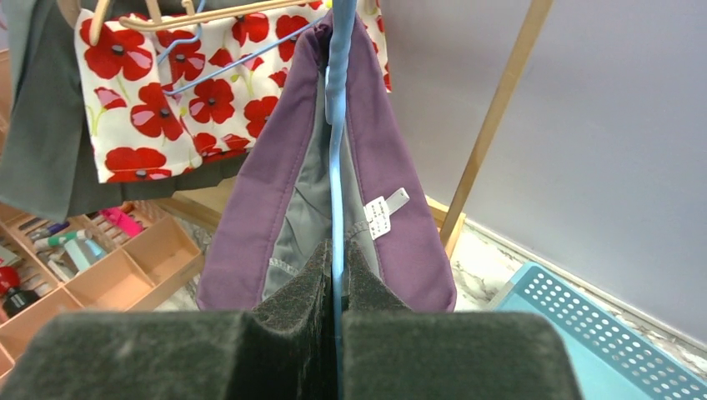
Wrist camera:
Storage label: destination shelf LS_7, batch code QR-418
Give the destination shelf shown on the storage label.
The destination shelf is LS_7.
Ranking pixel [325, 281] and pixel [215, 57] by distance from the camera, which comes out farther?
Pixel [215, 57].
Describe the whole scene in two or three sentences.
Fabric items, including a white cloth with red flowers and a purple and grey piece, hang from a wooden rack in front of a plain grey wall. On the left is a divided organiser holding small items, and on the right is a light blue plastic basket with holes. The dark fingers of a gripper come in from the bottom of the view.
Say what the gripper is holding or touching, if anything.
The gripper's fingers are closed around part of a light blue hanger.
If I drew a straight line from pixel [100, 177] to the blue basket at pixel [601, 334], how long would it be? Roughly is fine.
700mm.
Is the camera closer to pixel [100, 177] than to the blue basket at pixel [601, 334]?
Yes.
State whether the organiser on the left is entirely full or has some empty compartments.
It has some empty compartments.
